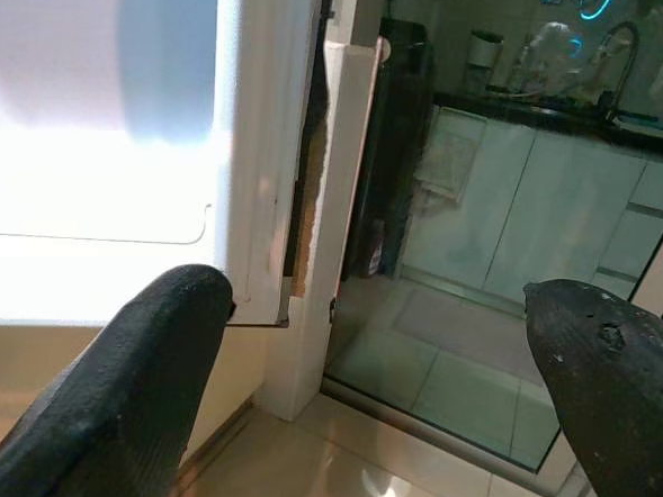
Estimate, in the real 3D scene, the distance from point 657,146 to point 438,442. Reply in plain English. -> My estimate is 0.742 metres.
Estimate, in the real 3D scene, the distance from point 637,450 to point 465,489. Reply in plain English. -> My estimate is 1.026 metres.
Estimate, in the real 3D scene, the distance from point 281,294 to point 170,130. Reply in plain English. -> My estimate is 0.146 metres.
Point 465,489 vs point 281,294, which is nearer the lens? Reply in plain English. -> Point 281,294, I think.
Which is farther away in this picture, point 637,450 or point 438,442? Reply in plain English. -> Point 438,442 is further away.
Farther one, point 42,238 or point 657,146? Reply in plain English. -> Point 657,146, by depth.
